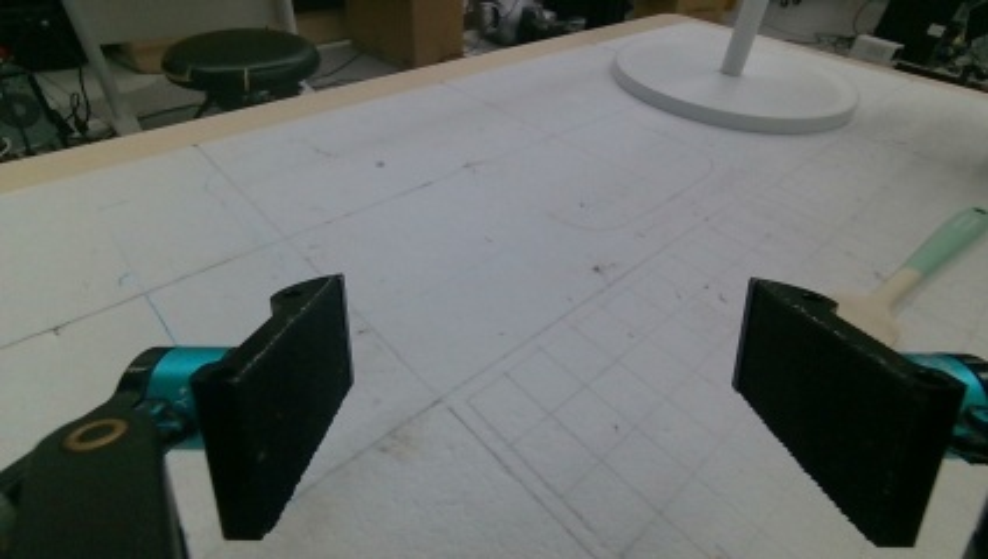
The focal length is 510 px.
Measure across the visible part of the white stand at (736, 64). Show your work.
Physical size ≈ 19.8 cm
Edge pixels: (616, 58), (823, 70)
Size in the image = √((823 − 616)² + (70 − 58)²) = 207 px
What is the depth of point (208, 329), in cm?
20.3
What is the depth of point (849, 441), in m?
0.074
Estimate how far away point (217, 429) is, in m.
0.065
